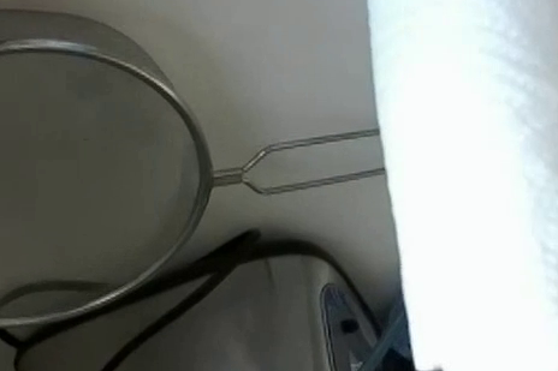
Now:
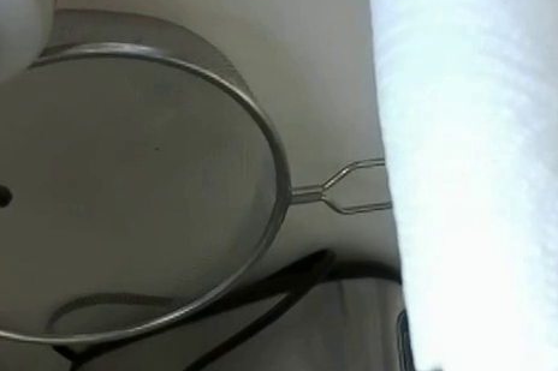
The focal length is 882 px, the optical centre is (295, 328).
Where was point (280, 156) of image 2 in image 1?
[201, 142]
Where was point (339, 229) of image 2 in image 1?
[262, 210]
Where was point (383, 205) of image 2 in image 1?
[300, 185]
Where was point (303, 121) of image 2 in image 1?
[221, 109]
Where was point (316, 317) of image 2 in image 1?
[245, 293]
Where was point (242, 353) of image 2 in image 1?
[177, 330]
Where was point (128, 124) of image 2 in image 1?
[57, 116]
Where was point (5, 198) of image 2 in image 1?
out of view
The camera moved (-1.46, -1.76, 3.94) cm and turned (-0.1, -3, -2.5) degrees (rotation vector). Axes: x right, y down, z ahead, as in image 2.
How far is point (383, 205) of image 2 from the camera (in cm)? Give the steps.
In image 1: (300, 185)
Lens distortion: small
Corrected for the turn = (300, 185) rotated by (0.1, 3, 2.5) degrees = (353, 185)
Shift in x = 353 - 383 = -30 px
Pixels from centre = 353 - 295 = 58 px
Depth = (focal length * move right - pixels from centre * move ahead) / shift = (882 * (-1.46) - 58 * 3.94) / (-30) = (-1287.72 - 228.52) / (-30) = -1516.24 / (-30) = 50.5 cm
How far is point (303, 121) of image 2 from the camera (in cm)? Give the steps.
In image 1: (221, 109)
Lens distortion: small
Corrected for the turn = (221, 109) rotated by (0.1, 3, 2.5) degrees = (277, 106)
Shift in x = 277 - 303 = -26 px
Pixels from centre = 277 - 295 = -18 px
Depth = (focal length * move right - pixels from centre * move ahead) / shift = (882 * (-1.46) - (-18) * 3.94) / (-26) = (-1287.72 - (-70.92)) / (-26) = -1216.8 / (-26) = 46.8 cm
